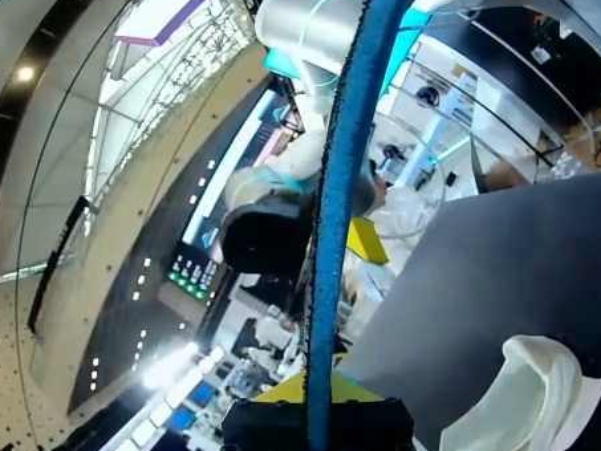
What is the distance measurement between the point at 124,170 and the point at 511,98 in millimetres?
6431

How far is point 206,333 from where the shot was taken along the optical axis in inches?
244.42

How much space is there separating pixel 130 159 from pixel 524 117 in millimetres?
6466

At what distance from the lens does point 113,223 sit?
5.06m

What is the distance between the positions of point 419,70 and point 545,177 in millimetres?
2294

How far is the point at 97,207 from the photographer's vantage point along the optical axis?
491.3cm

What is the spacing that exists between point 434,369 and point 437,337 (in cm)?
7.9

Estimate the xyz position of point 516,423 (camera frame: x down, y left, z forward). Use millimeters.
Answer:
(172, -196, 148)

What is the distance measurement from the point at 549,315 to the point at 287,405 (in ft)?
1.19

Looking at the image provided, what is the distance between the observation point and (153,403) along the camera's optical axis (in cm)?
468.9

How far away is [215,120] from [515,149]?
18.526 feet

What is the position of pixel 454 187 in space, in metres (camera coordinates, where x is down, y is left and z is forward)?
(-0.529, -1.902, 3.126)

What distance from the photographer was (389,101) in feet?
13.12

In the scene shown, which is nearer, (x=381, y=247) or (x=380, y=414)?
(x=380, y=414)

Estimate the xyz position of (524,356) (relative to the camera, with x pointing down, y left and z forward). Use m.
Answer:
(0.096, -0.176, 0.150)

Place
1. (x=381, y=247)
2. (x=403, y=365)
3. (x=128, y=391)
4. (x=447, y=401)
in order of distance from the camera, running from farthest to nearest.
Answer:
(x=128, y=391) → (x=403, y=365) → (x=447, y=401) → (x=381, y=247)

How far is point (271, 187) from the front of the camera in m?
0.37

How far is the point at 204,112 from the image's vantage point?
221.22 inches

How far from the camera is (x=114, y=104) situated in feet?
14.22

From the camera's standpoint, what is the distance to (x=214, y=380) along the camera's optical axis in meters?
5.46

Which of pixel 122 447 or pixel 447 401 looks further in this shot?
pixel 122 447

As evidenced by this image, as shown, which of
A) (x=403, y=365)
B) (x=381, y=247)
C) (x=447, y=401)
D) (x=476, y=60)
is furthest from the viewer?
(x=476, y=60)

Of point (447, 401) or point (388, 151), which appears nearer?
point (447, 401)
